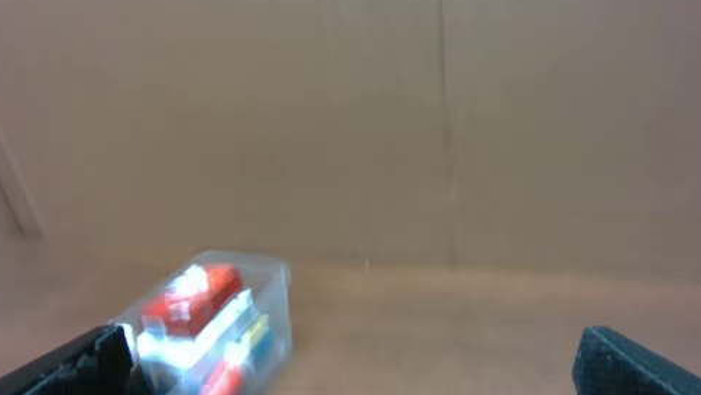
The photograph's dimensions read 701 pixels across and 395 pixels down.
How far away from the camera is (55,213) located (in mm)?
908

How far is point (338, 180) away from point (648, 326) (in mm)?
407

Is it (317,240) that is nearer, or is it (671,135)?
(671,135)

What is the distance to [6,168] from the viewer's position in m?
0.895

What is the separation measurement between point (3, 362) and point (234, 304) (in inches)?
13.19

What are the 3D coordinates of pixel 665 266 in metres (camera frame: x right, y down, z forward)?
(0.382, 0.084, 0.571)

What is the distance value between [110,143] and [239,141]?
256 mm

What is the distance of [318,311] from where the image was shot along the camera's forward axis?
1.984ft

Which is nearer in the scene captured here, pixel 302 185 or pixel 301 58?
pixel 301 58

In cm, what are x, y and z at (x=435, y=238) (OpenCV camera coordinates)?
(11.9, 5.6, 65.9)

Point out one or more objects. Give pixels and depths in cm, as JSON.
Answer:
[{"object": "container", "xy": [268, 301], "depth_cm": 51.6}]

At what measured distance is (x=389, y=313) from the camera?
1.914 ft

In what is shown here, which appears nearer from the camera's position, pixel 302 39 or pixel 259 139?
pixel 302 39

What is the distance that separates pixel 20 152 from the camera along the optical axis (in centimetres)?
86.9

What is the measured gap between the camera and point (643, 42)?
48.3 centimetres

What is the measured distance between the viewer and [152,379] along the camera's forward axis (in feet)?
1.419

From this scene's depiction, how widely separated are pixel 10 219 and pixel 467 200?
0.911 m

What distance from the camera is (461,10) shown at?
52.5 cm
